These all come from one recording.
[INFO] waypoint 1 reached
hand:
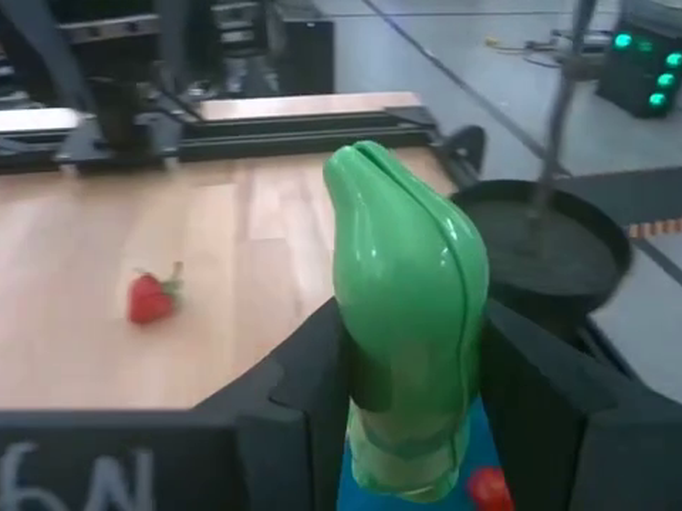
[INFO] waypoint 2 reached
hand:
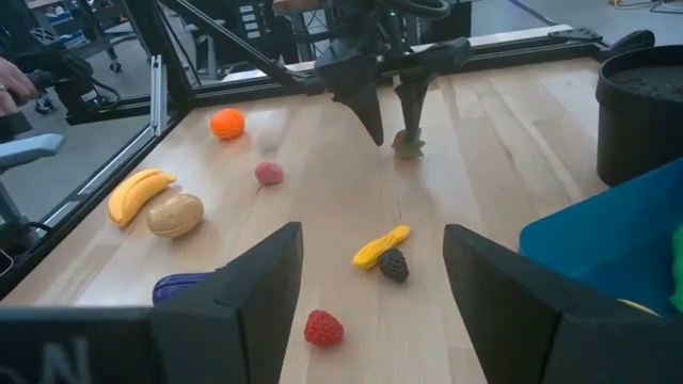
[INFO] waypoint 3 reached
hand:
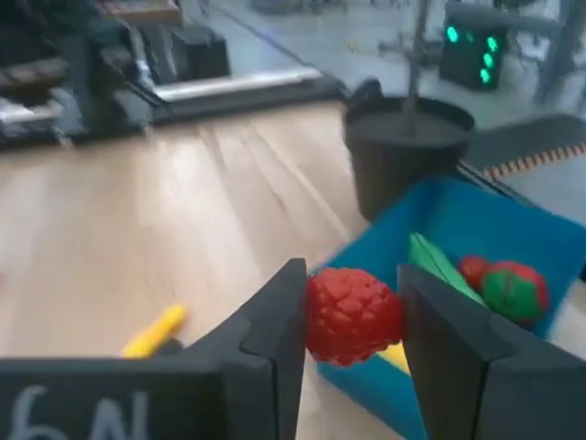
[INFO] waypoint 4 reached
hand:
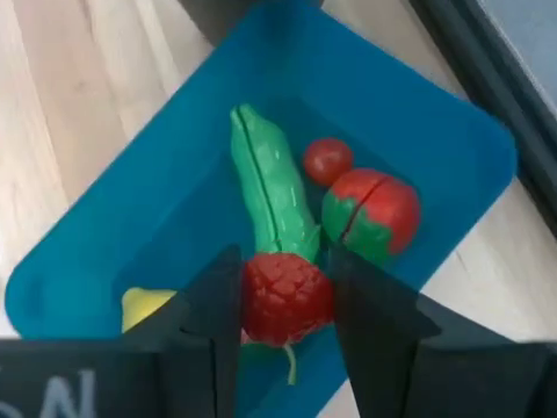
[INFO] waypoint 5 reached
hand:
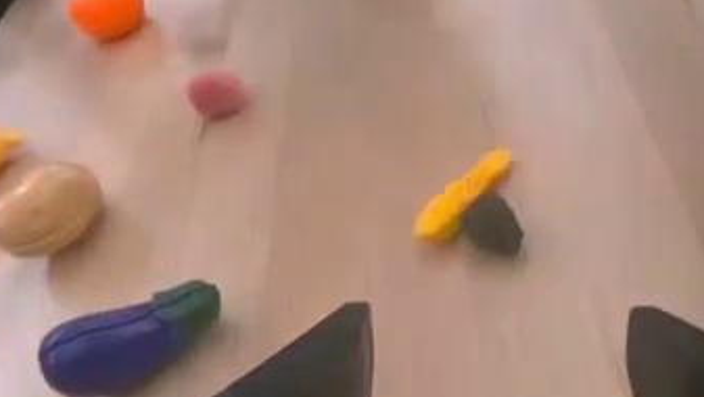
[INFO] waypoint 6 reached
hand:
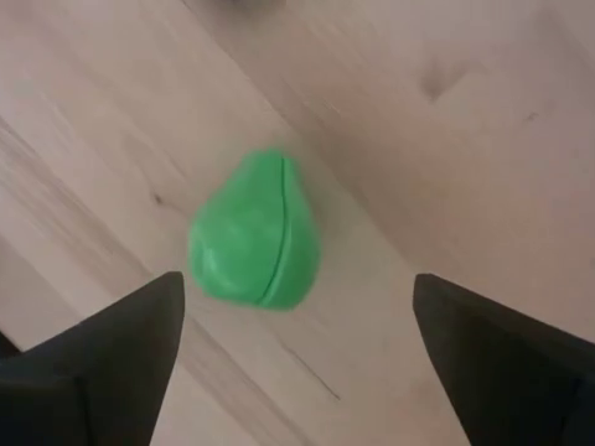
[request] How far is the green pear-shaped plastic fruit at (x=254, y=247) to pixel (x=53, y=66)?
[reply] 13.5 centimetres
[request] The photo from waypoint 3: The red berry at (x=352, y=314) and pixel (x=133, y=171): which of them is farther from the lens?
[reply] pixel (x=133, y=171)
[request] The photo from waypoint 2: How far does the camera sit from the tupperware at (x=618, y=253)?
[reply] 25.8 centimetres
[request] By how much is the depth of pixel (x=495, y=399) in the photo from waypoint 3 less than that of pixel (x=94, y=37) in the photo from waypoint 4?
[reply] 18.8 centimetres
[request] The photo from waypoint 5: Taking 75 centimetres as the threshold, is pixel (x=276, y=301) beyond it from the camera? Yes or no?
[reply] no
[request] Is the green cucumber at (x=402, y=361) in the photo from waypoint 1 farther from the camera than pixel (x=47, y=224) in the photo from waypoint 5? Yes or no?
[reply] no
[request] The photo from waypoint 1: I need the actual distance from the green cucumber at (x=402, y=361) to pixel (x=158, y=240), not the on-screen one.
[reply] 40.5 centimetres
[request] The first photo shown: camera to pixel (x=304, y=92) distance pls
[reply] 256.2 centimetres
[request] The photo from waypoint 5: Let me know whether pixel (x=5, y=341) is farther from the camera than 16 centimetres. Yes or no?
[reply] yes
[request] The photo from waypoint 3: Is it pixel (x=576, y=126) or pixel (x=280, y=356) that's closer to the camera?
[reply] pixel (x=280, y=356)
